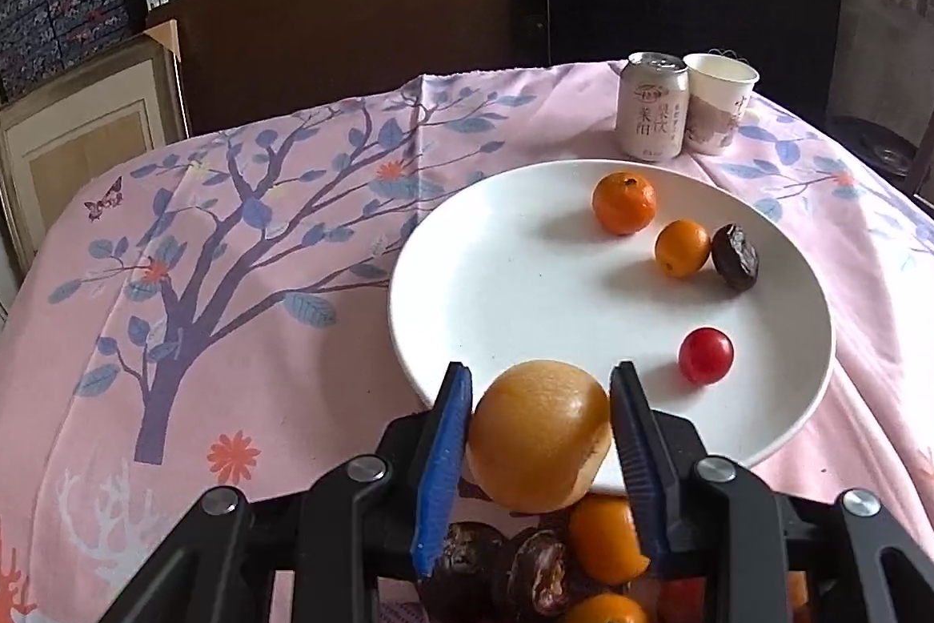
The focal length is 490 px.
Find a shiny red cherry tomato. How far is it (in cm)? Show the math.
Location: (704, 355)
Opposite edges: (692, 383), (719, 330)
Apparent size = sqrt((719 - 692)**2 + (383 - 330)**2) = 59 px
Physical size ~ 3.0 cm
Distance from the camera = focal length * physical size / apparent size = 490 * 3.0 / 59 = 24.9 cm
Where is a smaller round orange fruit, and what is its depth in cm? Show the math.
Location: (683, 247)
Opposite edges: (681, 219), (681, 279)
Apparent size = 279 - 219 = 60 px
Physical size ~ 3.7 cm
Distance from the camera = focal length * physical size / apparent size = 490 * 3.7 / 60 = 30.2 cm
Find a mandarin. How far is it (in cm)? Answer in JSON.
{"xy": [624, 203], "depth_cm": 32.7}
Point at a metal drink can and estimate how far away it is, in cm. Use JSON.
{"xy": [652, 106], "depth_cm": 40.5}
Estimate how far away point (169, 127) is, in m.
0.832
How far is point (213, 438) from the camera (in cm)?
21.5
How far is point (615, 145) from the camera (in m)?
0.458
